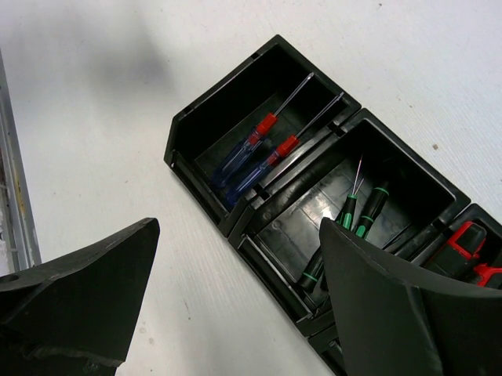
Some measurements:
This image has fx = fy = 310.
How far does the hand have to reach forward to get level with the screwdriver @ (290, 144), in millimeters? 151
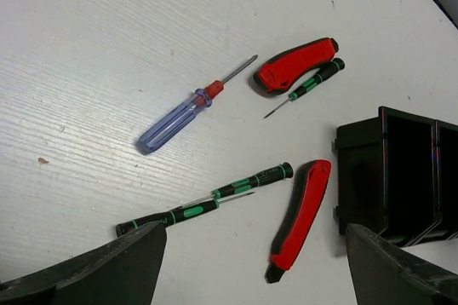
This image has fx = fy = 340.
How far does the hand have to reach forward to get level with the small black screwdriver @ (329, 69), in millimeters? 314
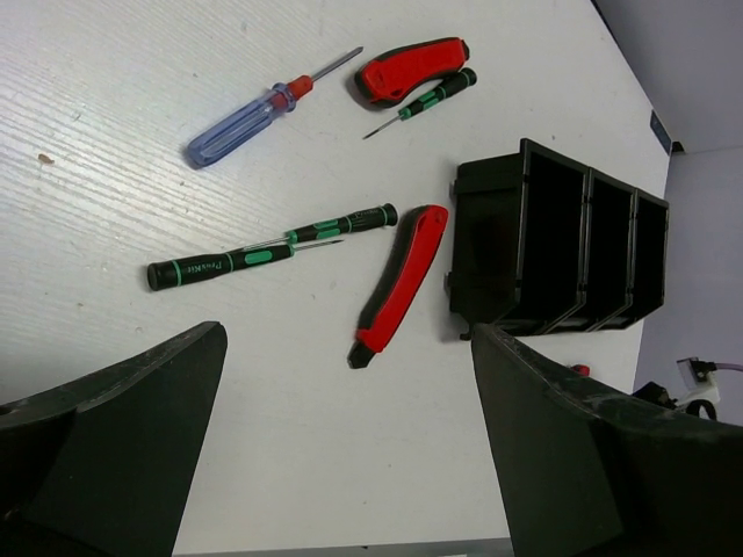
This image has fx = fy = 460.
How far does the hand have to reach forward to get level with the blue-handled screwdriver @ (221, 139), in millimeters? 165
